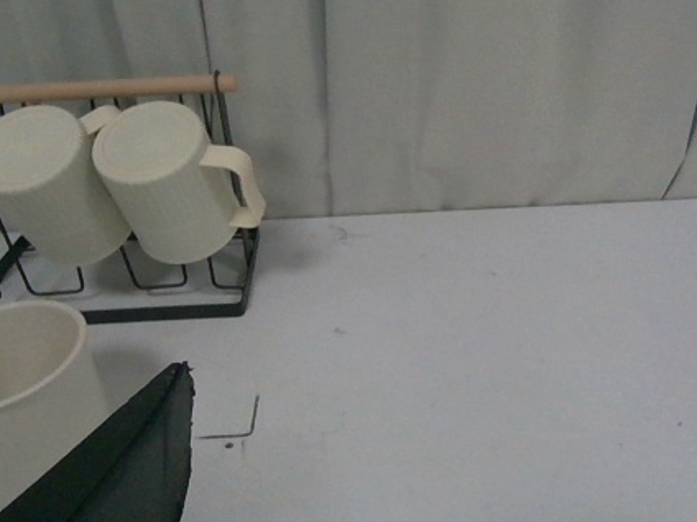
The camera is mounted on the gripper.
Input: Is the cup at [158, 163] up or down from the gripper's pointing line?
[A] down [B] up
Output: A
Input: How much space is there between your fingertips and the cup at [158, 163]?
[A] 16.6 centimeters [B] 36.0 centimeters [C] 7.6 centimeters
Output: B
